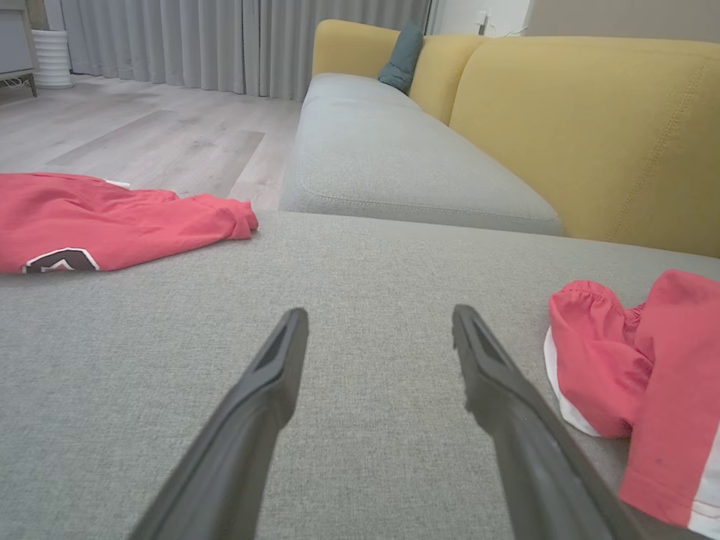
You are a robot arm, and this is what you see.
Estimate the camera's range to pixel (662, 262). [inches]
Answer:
18.7 inches
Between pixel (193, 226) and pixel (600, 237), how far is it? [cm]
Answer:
71.9 centimetres
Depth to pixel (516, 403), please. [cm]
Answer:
7.0 centimetres
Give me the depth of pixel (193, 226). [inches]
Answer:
14.7 inches
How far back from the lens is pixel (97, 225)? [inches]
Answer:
13.4 inches
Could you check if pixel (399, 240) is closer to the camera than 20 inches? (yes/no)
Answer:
Yes
